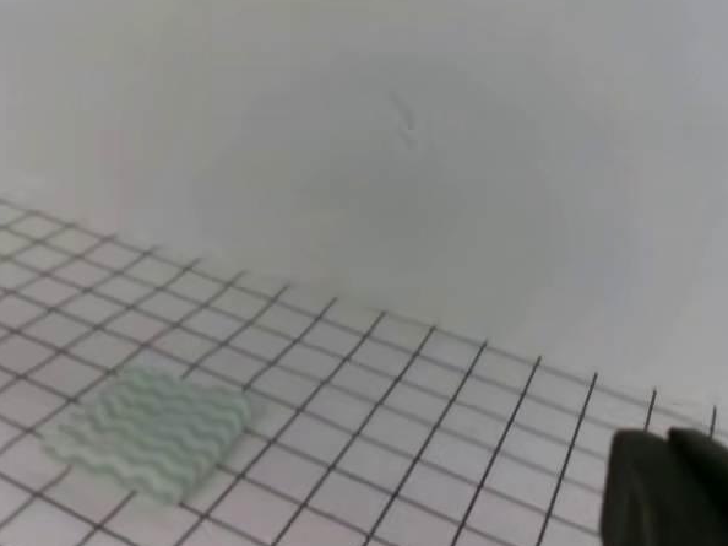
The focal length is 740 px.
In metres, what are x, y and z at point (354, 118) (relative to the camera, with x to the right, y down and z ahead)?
(-0.007, -0.120, 0.582)

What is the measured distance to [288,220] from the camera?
0.656m

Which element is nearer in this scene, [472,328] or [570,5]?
[570,5]

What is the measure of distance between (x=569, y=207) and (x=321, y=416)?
9.25 inches

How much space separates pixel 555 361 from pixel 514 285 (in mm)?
74

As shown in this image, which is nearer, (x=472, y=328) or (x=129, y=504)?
(x=129, y=504)

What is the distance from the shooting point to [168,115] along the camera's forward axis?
2.149 ft

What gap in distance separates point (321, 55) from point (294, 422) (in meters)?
0.273

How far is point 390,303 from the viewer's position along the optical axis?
65.2cm

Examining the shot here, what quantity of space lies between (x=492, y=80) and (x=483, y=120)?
0.098 ft

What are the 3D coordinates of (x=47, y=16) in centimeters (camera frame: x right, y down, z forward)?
(-27.6, -22.3, 65.7)

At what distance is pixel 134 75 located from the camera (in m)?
0.649

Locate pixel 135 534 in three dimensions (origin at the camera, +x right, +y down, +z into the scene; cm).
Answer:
(-13.1, 15.0, 42.6)

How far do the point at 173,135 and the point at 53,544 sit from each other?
1.223ft

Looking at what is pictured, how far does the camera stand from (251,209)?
0.667 m

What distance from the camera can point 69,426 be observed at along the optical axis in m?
0.473

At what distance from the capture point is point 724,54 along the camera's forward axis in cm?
46.1

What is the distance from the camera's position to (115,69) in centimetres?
65.5

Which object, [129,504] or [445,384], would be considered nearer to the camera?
[129,504]

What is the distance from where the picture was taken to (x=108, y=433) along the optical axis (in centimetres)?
46.3

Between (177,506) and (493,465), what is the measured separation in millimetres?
209
